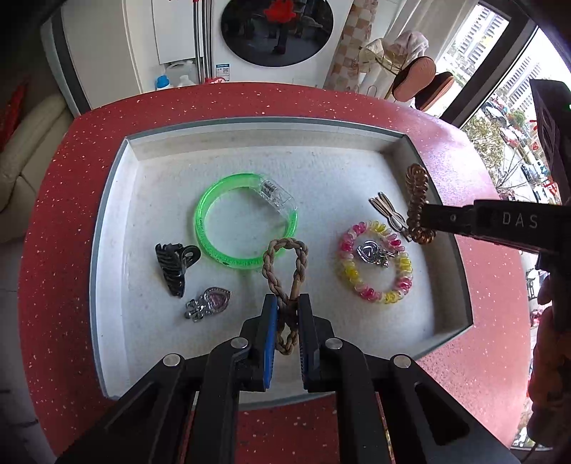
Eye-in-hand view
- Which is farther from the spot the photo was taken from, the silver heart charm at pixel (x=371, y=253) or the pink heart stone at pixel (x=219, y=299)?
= silver heart charm
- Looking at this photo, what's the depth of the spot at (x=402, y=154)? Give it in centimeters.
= 20.6
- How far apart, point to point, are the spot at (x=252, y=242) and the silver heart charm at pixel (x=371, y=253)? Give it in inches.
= 3.6
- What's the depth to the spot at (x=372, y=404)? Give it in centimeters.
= 4.7
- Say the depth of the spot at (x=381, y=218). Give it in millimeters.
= 185
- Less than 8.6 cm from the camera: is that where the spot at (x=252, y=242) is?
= Nope
